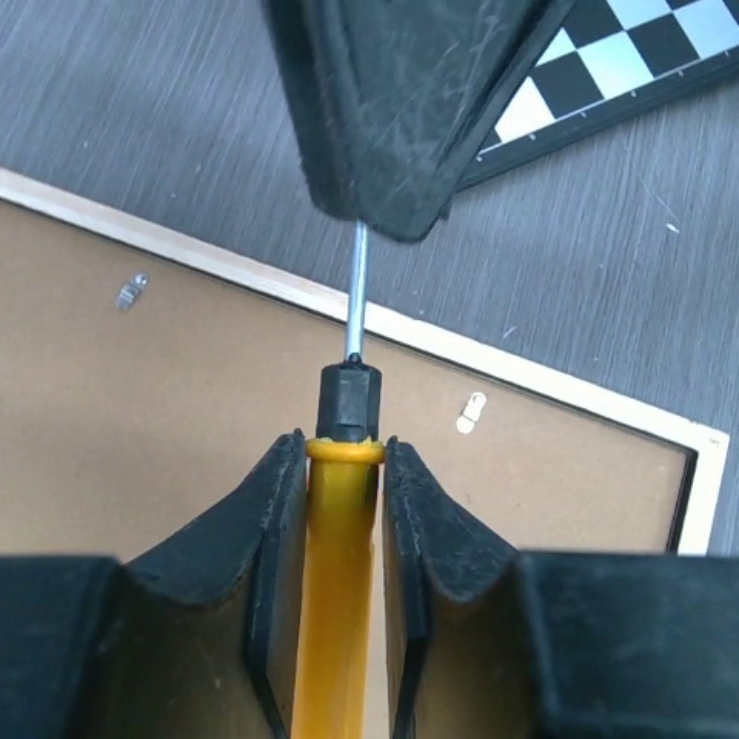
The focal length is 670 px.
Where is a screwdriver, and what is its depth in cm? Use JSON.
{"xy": [345, 450], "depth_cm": 13.4}
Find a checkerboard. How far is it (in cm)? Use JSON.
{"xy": [636, 53], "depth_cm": 39.4}
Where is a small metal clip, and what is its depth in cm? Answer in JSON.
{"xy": [133, 288], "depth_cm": 34.5}
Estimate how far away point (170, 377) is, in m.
0.34
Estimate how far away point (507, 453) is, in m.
0.35
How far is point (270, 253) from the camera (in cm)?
36.8
